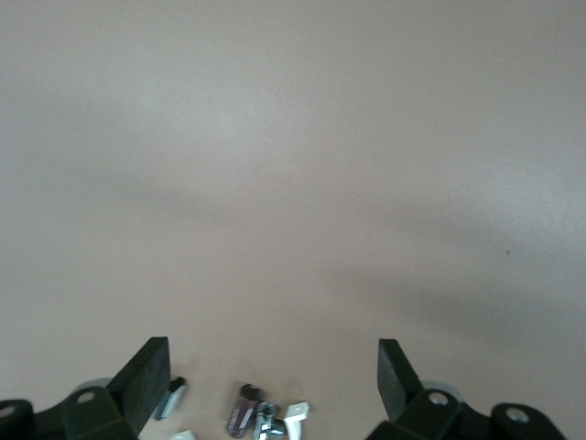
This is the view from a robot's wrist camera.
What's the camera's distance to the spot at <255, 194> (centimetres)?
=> Roughly 42.4 cm
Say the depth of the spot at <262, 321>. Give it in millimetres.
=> Roughly 448 mm
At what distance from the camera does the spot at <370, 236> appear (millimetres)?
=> Roughly 413 mm
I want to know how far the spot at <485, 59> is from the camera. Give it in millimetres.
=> Roughly 368 mm
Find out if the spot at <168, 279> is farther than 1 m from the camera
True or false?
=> False
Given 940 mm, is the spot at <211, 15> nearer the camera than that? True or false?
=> True
